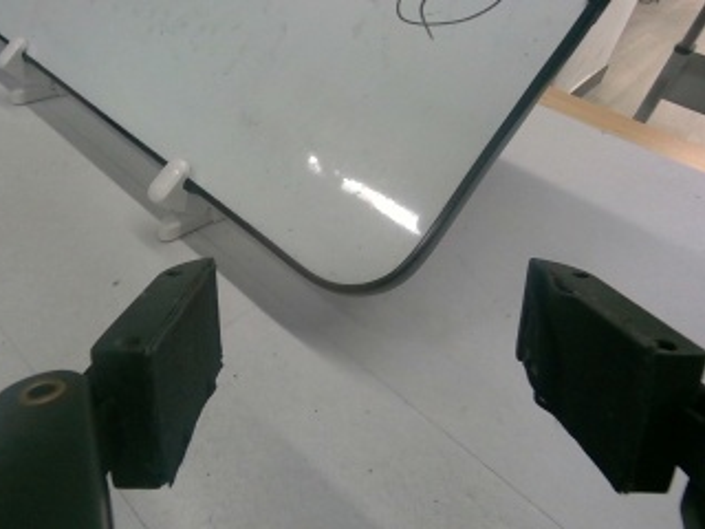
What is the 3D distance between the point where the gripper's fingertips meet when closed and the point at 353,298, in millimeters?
105

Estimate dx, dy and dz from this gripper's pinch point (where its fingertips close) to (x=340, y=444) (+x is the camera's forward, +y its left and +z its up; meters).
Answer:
(0.054, 0.007, -0.054)

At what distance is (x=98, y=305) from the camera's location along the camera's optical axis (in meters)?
0.194

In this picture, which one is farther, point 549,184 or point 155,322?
point 549,184

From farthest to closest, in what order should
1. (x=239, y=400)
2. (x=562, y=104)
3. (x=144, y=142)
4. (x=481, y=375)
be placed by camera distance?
(x=562, y=104) > (x=144, y=142) > (x=481, y=375) > (x=239, y=400)

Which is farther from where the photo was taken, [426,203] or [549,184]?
[549,184]

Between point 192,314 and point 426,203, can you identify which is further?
point 426,203

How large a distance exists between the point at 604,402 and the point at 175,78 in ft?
0.751

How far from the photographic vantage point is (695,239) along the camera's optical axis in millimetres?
288

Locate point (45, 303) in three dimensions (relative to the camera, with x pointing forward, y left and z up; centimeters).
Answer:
(19.0, 12.7, -1.6)

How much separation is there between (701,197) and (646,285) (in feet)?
0.387

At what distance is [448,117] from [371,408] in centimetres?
11.2

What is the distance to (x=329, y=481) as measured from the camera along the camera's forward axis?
15.7 cm

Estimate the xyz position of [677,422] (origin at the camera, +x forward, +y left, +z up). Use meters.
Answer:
(0.072, -0.047, -0.023)

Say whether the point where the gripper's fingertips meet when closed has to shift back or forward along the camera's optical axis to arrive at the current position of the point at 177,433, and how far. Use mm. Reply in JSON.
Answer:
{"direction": "back", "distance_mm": 37}

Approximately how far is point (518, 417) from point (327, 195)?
0.113m

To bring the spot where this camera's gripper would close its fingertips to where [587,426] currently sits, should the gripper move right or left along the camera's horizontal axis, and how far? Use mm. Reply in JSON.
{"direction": "right", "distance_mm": 37}

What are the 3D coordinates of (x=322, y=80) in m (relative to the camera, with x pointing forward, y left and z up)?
(0.202, 0.013, 0.078)

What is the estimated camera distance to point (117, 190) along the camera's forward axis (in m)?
0.247

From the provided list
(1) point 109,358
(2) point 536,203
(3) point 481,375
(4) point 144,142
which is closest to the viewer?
(1) point 109,358

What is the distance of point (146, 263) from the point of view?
0.214m

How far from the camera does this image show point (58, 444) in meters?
0.054

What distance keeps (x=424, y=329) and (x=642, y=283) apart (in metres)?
0.127

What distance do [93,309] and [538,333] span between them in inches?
6.81

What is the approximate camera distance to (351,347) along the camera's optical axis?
0.197 metres

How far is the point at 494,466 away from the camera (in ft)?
0.560

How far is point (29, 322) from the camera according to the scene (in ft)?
0.599
